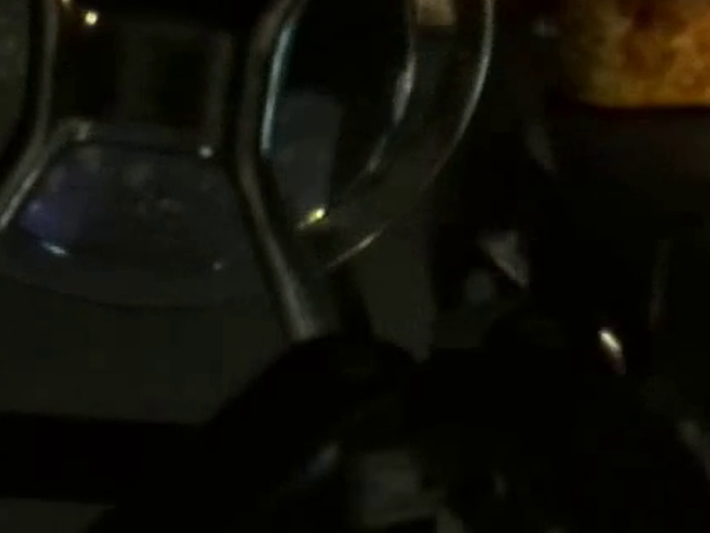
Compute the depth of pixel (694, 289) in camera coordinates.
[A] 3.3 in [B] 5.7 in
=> B
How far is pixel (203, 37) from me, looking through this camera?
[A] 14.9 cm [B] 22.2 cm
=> A
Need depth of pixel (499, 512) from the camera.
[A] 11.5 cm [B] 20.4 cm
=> A
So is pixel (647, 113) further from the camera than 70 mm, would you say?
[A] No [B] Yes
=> B
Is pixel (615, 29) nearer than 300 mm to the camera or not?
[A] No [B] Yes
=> B
